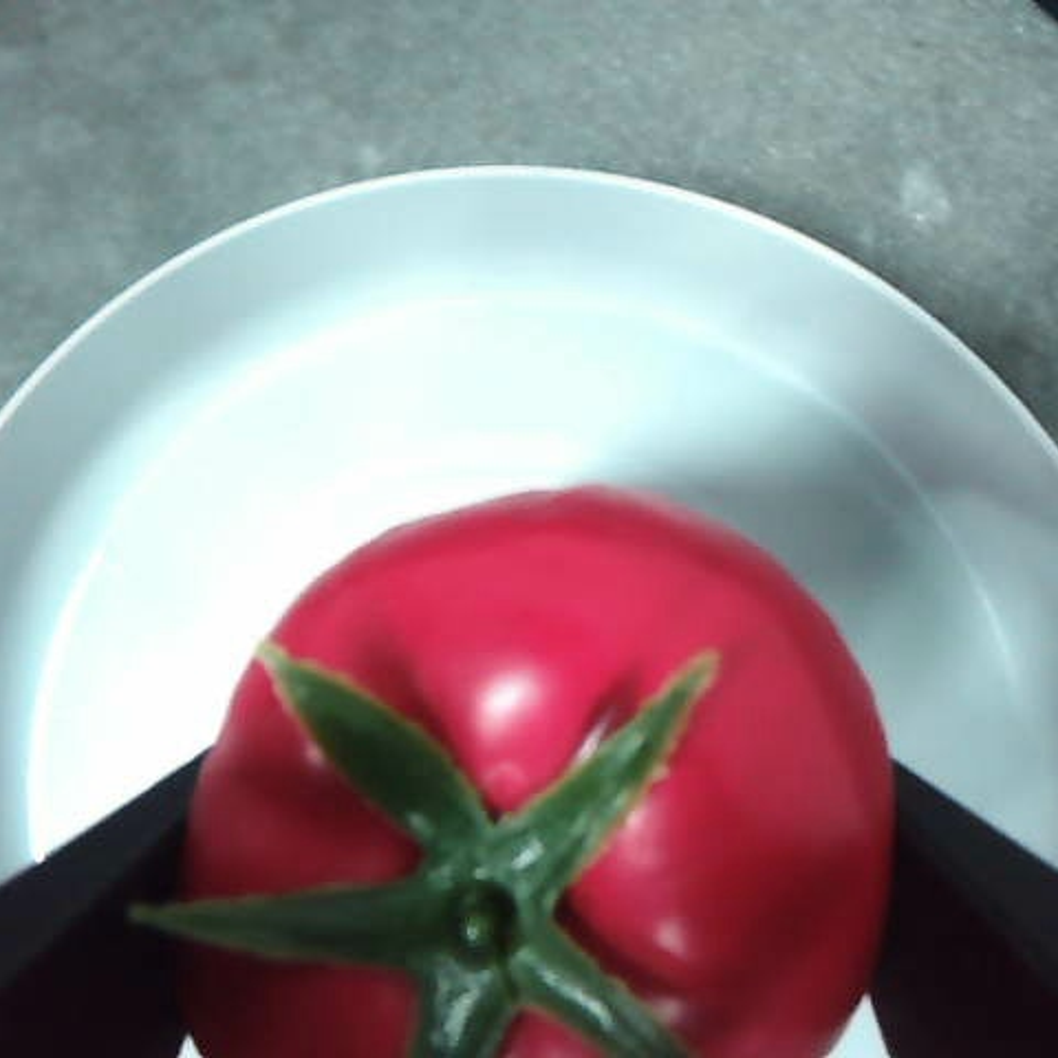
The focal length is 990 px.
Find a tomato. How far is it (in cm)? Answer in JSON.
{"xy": [519, 627], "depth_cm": 8.1}
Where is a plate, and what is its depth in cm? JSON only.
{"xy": [391, 351], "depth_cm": 16.0}
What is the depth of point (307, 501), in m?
0.161
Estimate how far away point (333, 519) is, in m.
0.160
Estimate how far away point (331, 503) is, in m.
0.160
